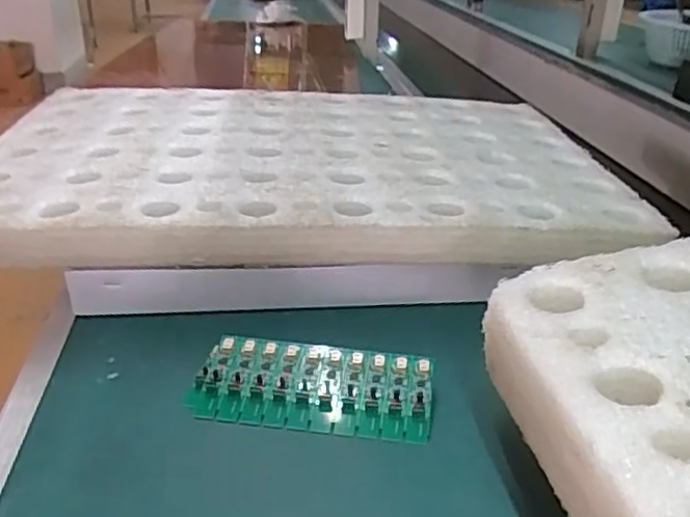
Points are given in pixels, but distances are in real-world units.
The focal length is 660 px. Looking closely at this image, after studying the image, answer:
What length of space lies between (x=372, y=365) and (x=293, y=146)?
10.08 inches

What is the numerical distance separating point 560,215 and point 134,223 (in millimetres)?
302

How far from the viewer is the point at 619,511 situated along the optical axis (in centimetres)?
21.8

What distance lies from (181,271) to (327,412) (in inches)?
5.95

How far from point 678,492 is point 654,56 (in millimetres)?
1273

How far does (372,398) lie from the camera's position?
0.396 metres

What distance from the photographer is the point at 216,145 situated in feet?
1.937

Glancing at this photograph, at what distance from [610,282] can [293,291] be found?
0.763 feet

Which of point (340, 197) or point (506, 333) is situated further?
point (340, 197)

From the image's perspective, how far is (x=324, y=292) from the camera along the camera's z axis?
487 millimetres

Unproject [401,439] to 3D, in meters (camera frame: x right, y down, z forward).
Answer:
(0.033, 0.104, 0.381)

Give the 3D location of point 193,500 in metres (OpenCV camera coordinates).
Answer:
(-0.077, 0.124, 0.341)

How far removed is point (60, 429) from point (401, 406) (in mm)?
198

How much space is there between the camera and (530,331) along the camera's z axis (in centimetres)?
30.1

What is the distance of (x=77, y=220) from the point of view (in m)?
0.457

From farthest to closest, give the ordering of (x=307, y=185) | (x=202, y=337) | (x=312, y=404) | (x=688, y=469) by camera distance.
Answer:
(x=307, y=185), (x=202, y=337), (x=312, y=404), (x=688, y=469)

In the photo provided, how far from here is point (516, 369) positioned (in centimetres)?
30.3

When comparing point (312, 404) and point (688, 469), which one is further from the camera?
point (312, 404)

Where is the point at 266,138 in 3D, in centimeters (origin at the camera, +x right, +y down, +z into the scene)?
(-7.2, -11.1, 61.0)

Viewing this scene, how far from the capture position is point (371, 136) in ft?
2.058

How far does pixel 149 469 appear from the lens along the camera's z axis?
362mm

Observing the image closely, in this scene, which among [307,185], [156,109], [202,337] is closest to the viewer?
[202,337]

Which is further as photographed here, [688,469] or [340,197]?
[340,197]
